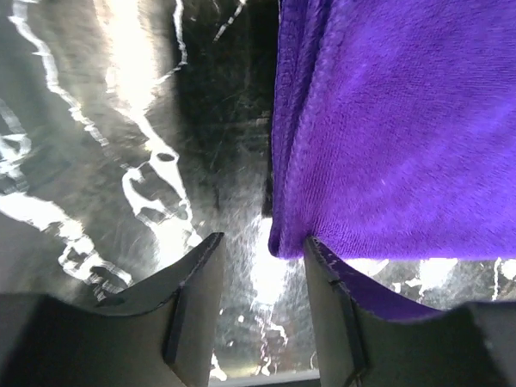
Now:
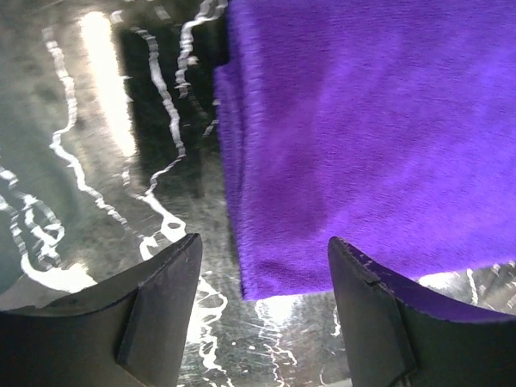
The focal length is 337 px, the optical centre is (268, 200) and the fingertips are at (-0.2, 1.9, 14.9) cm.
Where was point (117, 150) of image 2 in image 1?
[100, 42]
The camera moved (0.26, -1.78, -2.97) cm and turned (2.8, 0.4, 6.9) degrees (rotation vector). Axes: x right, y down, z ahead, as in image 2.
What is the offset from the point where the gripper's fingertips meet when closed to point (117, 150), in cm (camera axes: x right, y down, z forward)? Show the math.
Same point in image 1: (100, 42)
Lens distortion: small
Without the rotation = (100, 42) rotated by (-2.8, -0.4, -6.9) degrees = (84, 82)
Disparity in y = 82 - 150 = -68 px
Pixels from centre = 82 - 200 = -118 px
Depth = (focal length * move down - pixels from centre * move ahead) / disparity = (337 * (-1.78) - (-118) * (-2.97)) / (-68) = (-599.86 - 350.46) / (-68) = -950.32 / (-68) = 14.0 cm
Right of the camera = (x - centre x) * depth / focal length = (117 - 268) * 14.0 / 337 = -6.3 cm
Down from the camera = (y - centre y) * depth / focal length = (150 - 200) * 14.0 / 337 = -2.1 cm
From the fingertips = (right, down, depth) - fingertips = (-6.3, -2.1, 14.0) - (-0.2, 1.9, 14.9) = (-6.1, -4.0, -0.9) cm
If I closed now, would that point be between the fingertips? no
